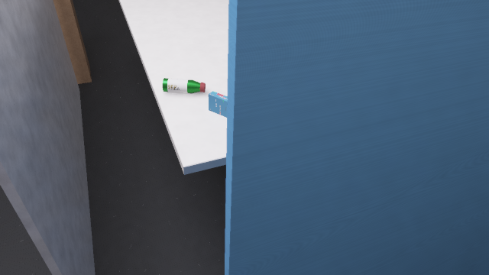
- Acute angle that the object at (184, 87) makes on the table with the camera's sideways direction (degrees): 3
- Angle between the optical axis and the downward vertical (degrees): 51
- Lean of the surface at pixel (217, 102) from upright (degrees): 1
